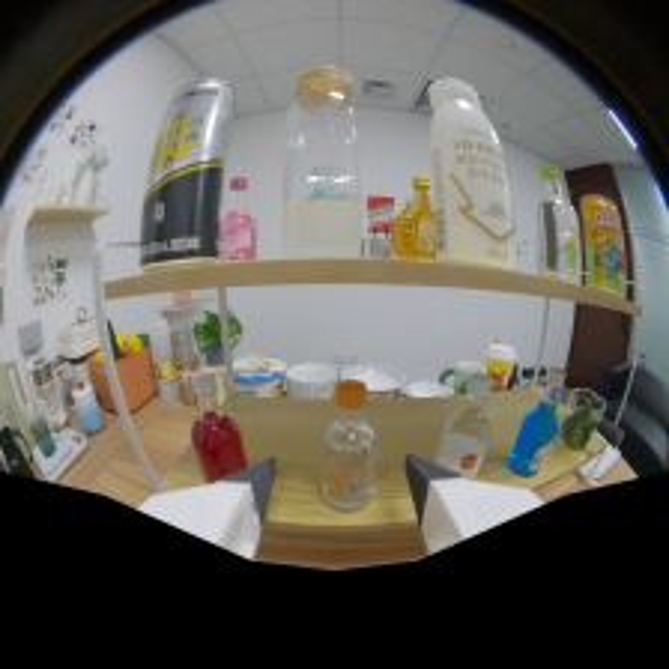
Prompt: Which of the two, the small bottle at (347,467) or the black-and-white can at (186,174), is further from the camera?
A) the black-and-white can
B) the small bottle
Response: B)

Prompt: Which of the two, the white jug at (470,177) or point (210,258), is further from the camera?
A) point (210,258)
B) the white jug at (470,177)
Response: A)

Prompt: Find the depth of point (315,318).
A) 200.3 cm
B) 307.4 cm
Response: A)

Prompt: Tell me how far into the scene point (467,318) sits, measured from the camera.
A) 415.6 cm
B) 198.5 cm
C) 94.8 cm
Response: B)

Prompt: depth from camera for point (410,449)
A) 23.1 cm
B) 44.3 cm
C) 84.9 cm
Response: A)

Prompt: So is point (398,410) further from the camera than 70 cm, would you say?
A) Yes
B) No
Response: B)

